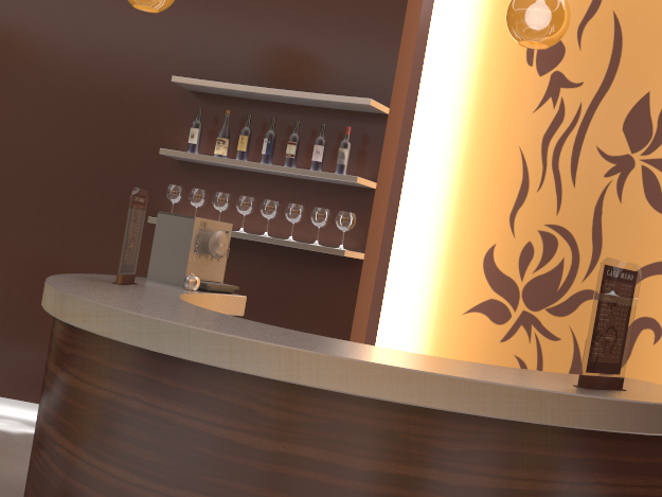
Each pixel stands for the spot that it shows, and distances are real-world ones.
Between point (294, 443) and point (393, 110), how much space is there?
3245mm

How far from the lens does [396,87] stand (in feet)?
18.3

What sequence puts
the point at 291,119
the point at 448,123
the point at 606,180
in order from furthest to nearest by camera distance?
the point at 448,123 → the point at 291,119 → the point at 606,180

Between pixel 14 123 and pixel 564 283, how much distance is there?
3.64 meters

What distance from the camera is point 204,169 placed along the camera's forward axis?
6002mm

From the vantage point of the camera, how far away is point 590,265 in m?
5.48

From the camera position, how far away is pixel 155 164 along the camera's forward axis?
20.0ft

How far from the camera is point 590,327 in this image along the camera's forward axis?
286 centimetres

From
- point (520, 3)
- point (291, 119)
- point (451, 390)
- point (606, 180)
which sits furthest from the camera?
point (291, 119)

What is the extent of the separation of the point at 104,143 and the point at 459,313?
2.52 m

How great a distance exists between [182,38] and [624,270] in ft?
12.8

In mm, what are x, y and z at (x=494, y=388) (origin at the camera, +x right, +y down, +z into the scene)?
(459, 394, 2609)

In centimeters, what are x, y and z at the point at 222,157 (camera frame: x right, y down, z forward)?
(-65, -55, 581)

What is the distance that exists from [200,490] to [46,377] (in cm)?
104

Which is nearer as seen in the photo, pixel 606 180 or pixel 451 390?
pixel 451 390

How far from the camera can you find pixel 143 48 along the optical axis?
6.14 m

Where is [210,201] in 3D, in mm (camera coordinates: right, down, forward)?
(-754, -291, 5977)

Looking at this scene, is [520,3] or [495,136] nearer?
[520,3]

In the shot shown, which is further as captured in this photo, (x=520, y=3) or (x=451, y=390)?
(x=520, y=3)

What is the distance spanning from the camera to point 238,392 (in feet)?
9.06

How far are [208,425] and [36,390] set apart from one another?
3.74m

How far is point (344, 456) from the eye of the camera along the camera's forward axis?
2667mm

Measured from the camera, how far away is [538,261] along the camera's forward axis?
18.7ft
